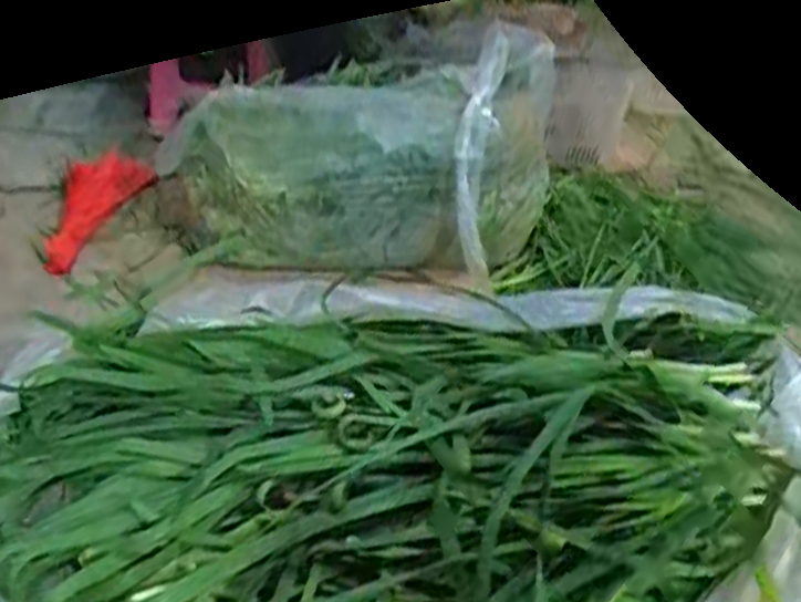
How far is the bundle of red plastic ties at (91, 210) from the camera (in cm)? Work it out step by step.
Opposite edges: (145, 162), (44, 269)
Real span ≈ 21.9 cm
Span in the image = √((145 - 44)² + (269 - 162)²) = 147 px
Focal length ≈ 840 px
Distance = focal length × real span / span in the image = 840 × 21.9 / 147 = 125.1 cm
